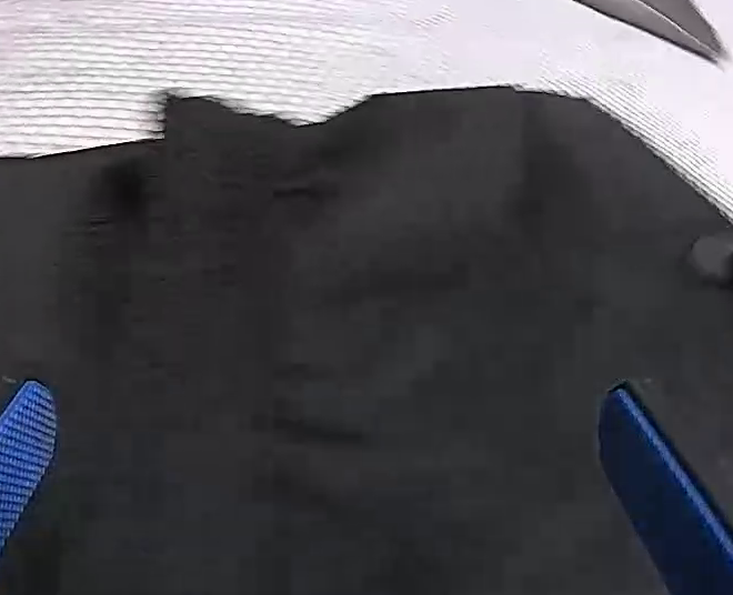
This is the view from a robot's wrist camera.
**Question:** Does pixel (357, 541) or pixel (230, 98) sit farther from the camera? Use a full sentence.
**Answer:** Of pixel (357, 541) and pixel (230, 98), the one sitting further away is pixel (230, 98).

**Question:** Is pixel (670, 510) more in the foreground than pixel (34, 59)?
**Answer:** yes

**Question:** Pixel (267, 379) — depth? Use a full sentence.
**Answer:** Pixel (267, 379) sits 22.3 centimeters from the camera.

